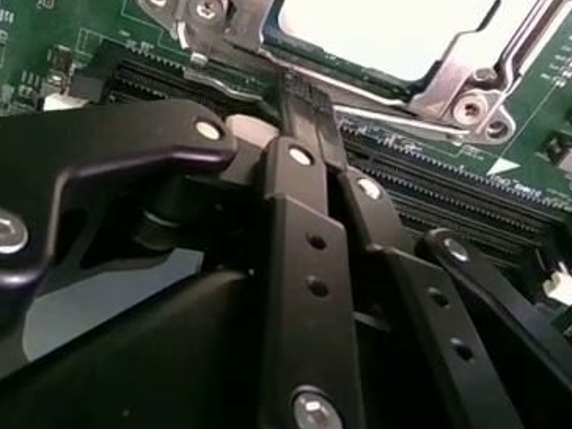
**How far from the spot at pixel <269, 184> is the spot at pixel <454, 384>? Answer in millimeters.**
The 3D distance between the spot at pixel <454, 384> and the spot at pixel <269, 184> comes to 43 mm.

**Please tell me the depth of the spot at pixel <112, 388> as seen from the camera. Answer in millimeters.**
Looking through the camera, the spot at pixel <112, 388> is about 67 mm away.

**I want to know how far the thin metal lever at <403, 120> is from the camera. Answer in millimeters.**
Measured from the camera, the thin metal lever at <403, 120> is 162 mm away.

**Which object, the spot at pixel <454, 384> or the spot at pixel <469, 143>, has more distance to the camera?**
Of the spot at pixel <454, 384> and the spot at pixel <469, 143>, the more distant from the viewpoint is the spot at pixel <469, 143>.

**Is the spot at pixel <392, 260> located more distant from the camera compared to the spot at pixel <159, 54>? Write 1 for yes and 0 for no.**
0

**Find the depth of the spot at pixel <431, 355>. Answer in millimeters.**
The spot at pixel <431, 355> lies at roughly 84 mm from the camera.

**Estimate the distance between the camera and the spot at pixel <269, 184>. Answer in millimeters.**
The camera is separated from the spot at pixel <269, 184> by 105 mm.

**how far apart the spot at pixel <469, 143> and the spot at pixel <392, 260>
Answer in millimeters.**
In the real scene, the spot at pixel <469, 143> and the spot at pixel <392, 260> are separated by 79 mm, point to point.

